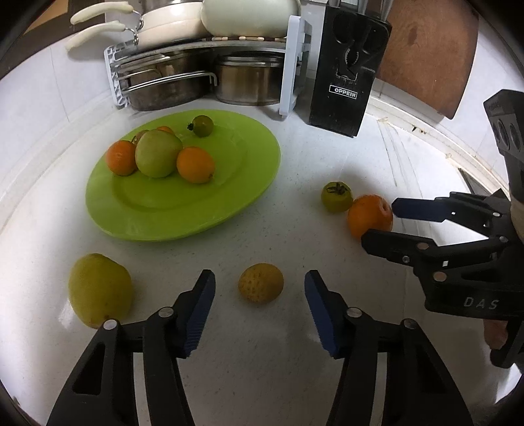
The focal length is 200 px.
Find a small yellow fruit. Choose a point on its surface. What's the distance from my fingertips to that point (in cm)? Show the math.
Where the fingertips would meet: at (259, 274), depth ≈ 13.1 cm
Small yellow fruit: at (261, 282), depth ≈ 11.5 cm
Forward = object depth - fingertip depth = 11.5 - 13.1 = -1.6 cm
Right of the fingertips ≈ 0.1 cm
Down from the fingertips ≈ 0.1 cm
Total distance = sqrt(forward^2 + right^2 + down^2) = sqrt((-1.6)^2 + 0.1^2 + 0.1^2) = 1.6 cm
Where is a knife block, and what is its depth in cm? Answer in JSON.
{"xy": [347, 72], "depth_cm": 20.5}
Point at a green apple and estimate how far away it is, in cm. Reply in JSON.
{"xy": [158, 157], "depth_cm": 16.0}
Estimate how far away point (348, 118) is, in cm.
25.4
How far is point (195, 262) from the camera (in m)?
0.142
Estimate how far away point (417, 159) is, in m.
0.272
